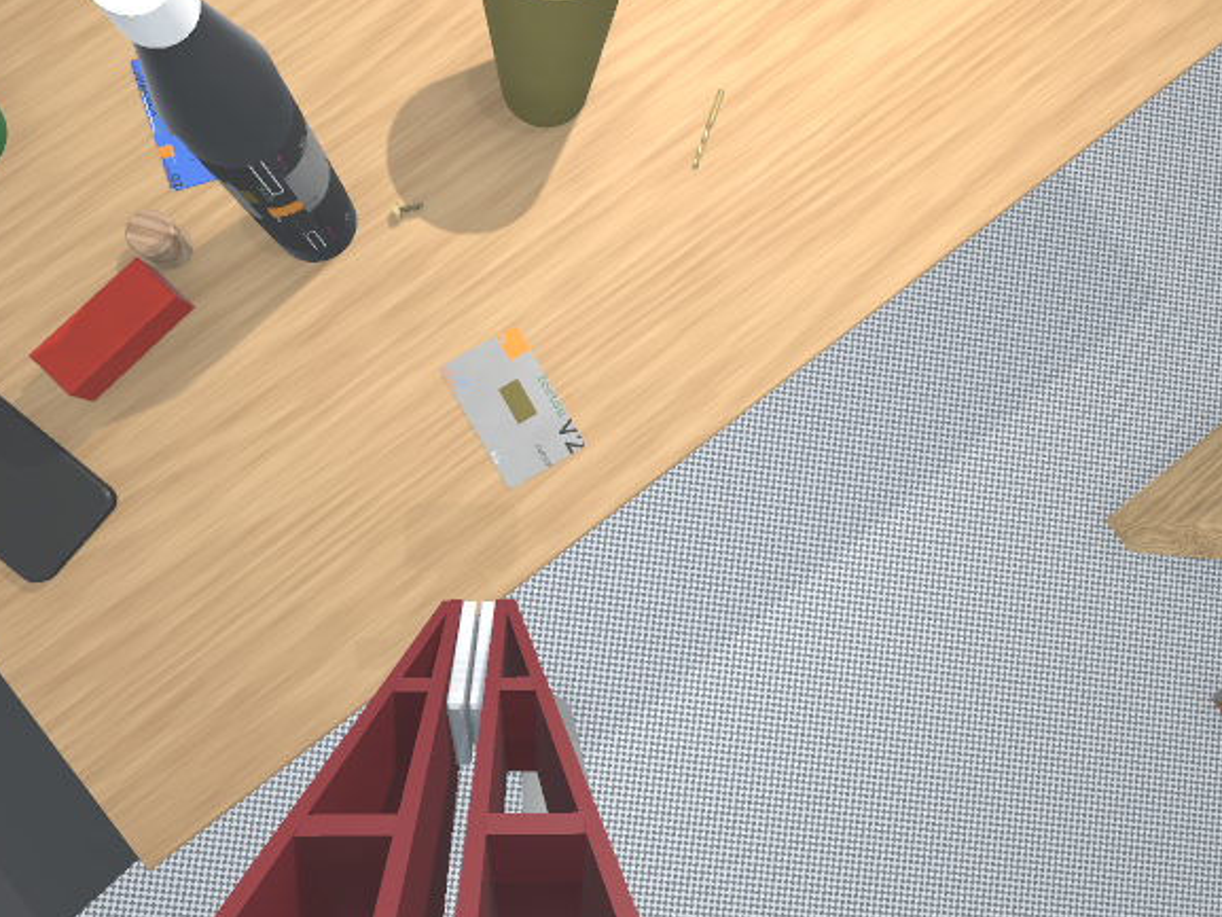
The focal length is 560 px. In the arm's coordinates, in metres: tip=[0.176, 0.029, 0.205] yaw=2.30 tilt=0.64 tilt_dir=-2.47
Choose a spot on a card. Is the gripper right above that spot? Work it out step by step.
Card: pixel (513, 407)
Spot straight below the gripper: (512, 536)
Gap right in the image ≈ 0.001 m
Gap up in the image ≈ 0.077 m
Image right, in the arm's axes = (cos(yaw), sin(yaw)) = (cos(2.30), sin(2.30)) = (-0.666, 0.746)
Image up, in the arm's axes = (-sin(yaw), cos(yaw)) = (-0.746, -0.666)
Move = gap right × image right + gap up × image up = 0.001 × (-0.666, 0.746) + 0.077 × (-0.746, -0.666) = (-0.058, -0.051) m
Goal = tip + move = (0.176, 0.029) + (-0.058, -0.051) = (0.118, -0.022) m
Distance to move = √((-0.058)² + (-0.051)²) = 0.077 m
Lined up (within 0.02 m)? 0.077 ≥ 0.02, so no
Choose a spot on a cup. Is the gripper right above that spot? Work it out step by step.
Cup: pixel (549, 37)
Spot straight below the gripper: (512, 536)
Gap right in the image ≈ 0.019 m
Gap up in the image ≈ 0.245 m
Image right, in the arm's axes = (cos(yaw), sin(yaw)) = (cos(2.30), sin(2.30)) = (-0.666, 0.746)
Image up, in the arm's axes = (-sin(yaw), cos(yaw)) = (-0.746, -0.666)
Move = gap right × image right + gap up × image up = 0.019 × (-0.666, 0.746) + 0.245 × (-0.746, -0.666) = (-0.195, -0.149) m
Goal = tip + move = (0.176, 0.029) + (-0.195, -0.149) = (-0.019, -0.120) m
Distance to move = √((-0.195)² + (-0.149)²) = 0.245 m
Lined up (within 0.02 m)? 0.245 ≥ 0.02, so no
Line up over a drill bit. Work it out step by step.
Drill bit: pixel (710, 123)
Spot straight below the gripper: (512, 536)
Gap right in the image ≈ 0.125 m
Gap up in the image ≈ 0.257 m
Image right, in the arm's axes = (cos(yaw), sin(yaw)) = (cos(2.30), sin(2.30)) = (-0.666, 0.746)
Image up, in the arm's axes = (-sin(yaw), cos(yaw)) = (-0.746, -0.666)
Move = gap right × image right + gap up × image up = 0.125 × (-0.666, 0.746) + 0.257 × (-0.746, -0.666) = (-0.275, -0.078) m
Goal = tip + move = (0.176, 0.029) + (-0.275, -0.078) = (-0.099, -0.049) m
Distance to move = √((-0.275)² + (-0.078)²) = 0.286 m
Already lined up (within 0.02 m)? 0.286 ≥ 0.02, so no
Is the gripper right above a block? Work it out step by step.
Block: pixel (111, 331)
Spot straight below the gripper: (512, 536)
Gap right in the image ≈ -0.223 m
Gap up in the image ≈ 0.116 m
Image right, in the arm's axes = (cos(yaw), sin(yaw)) = (cos(2.30), sin(2.30)) = (-0.666, 0.746)
Image up, in the arm's axes = (-sin(yaw), cos(yaw)) = (-0.746, -0.666)
Move = gap right × image right + gap up × image up = -0.223 × (-0.666, 0.746) + 0.116 × (-0.746, -0.666) = (0.062, -0.244) m
Goal = tip + move = (0.176, 0.029) + (0.062, -0.244) = (0.238, -0.215) m
Distance to move = √(0.062² + (-0.244)²) = 0.252 m
Lined up (within 0.02 m)? 0.252 ≥ 0.02, so no
